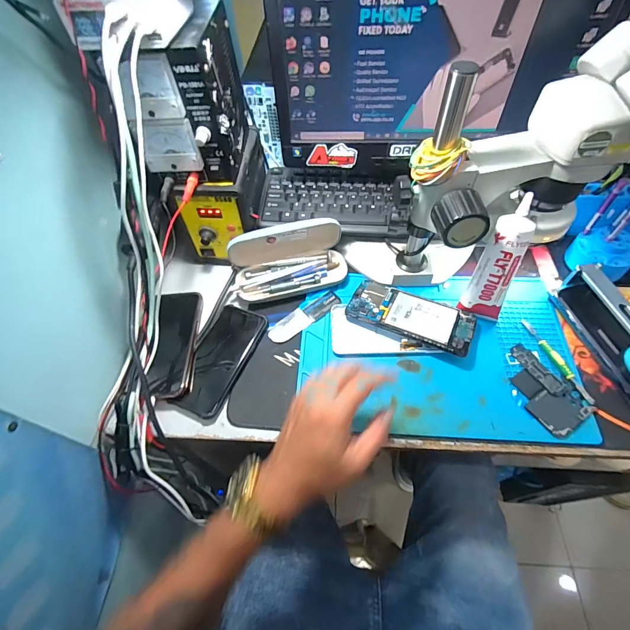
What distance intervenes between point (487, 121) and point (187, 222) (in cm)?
41.8

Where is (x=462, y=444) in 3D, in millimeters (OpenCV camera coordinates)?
(166, 147, 398)

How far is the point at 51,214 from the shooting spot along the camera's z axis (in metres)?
0.349

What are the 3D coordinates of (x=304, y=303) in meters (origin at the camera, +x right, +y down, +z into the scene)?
(-0.015, -0.016, 0.498)

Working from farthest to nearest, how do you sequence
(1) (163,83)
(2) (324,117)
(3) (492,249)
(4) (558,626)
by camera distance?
(4) (558,626)
(2) (324,117)
(3) (492,249)
(1) (163,83)

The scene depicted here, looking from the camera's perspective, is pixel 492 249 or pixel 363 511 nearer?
pixel 492 249

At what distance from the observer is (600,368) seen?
43.3 centimetres

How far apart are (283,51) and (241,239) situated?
8.80 inches

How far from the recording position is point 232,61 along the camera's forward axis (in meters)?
0.438

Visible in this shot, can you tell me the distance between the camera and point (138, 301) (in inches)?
15.48

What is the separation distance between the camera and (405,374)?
1.431ft

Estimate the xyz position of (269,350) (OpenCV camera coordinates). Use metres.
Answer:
(-0.059, 0.047, 0.462)

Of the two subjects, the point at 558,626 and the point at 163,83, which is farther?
the point at 558,626

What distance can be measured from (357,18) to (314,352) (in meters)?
0.380

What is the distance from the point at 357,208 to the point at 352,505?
882mm

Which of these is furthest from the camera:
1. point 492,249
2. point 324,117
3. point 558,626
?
point 558,626

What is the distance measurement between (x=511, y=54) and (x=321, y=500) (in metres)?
0.669

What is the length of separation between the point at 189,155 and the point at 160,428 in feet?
1.036

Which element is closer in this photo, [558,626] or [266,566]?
[266,566]

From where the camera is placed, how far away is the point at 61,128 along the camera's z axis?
347 millimetres

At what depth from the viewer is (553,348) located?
0.446 meters

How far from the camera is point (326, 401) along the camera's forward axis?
1.049 feet

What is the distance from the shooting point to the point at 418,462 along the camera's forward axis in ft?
1.952
